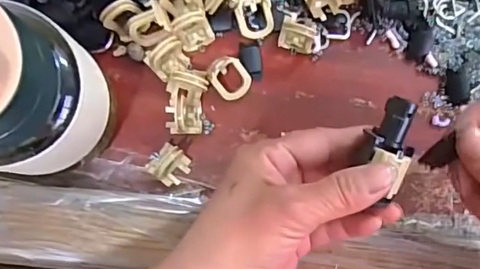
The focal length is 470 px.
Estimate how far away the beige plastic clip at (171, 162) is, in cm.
28.4
